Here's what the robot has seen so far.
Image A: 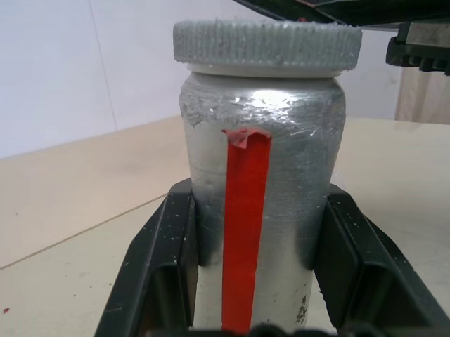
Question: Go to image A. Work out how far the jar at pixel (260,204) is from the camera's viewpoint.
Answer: approximately 6.4 cm

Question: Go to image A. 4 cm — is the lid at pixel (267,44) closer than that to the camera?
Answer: no

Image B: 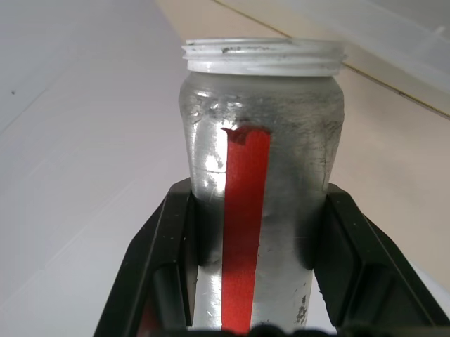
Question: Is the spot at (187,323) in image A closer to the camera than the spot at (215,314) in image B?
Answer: yes

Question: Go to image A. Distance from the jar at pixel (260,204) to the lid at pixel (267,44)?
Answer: approximately 3.4 cm

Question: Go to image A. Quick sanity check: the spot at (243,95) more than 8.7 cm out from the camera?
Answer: no

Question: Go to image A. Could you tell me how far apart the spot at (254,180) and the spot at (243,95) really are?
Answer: approximately 1.9 cm

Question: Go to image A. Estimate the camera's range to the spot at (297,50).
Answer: approximately 5.7 cm

